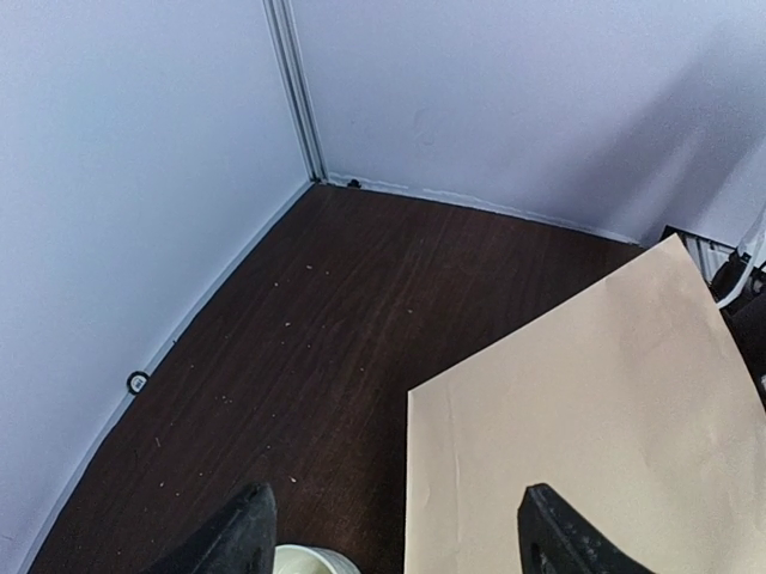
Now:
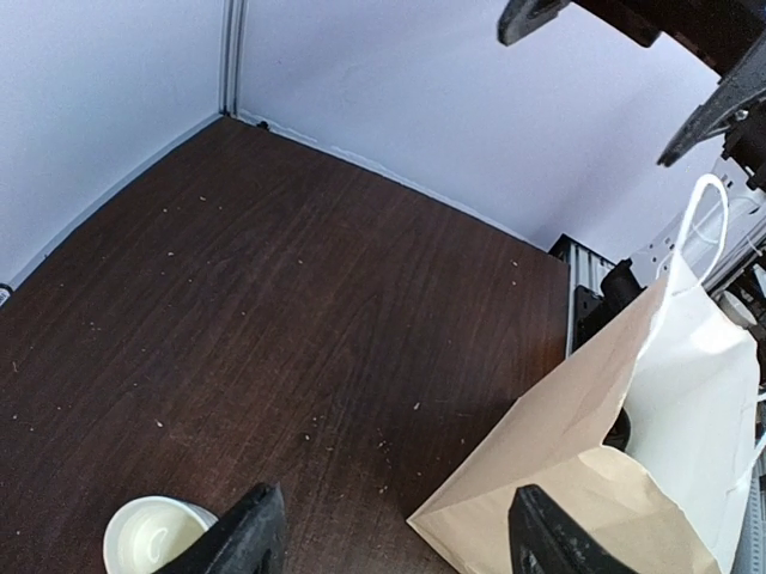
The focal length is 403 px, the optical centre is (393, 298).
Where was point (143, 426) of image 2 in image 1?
[278, 483]
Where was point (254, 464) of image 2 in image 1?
[383, 508]
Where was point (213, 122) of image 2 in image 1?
[306, 191]
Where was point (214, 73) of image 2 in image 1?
[295, 146]
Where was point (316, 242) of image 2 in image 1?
[423, 288]
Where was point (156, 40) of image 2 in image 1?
[229, 131]
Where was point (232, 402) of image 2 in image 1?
[360, 453]
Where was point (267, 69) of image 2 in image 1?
[343, 131]
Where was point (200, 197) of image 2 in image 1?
[307, 266]
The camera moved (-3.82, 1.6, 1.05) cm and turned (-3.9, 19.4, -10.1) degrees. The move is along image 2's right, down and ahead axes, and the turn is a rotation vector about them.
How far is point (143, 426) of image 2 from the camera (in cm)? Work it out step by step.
In image 1: (278, 483)
Lens distortion: too large to triangulate
Estimated depth ≈ 33.3 cm
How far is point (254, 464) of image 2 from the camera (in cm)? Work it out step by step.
In image 1: (383, 508)
Lens distortion: too large to triangulate
Estimated depth ≈ 34.8 cm
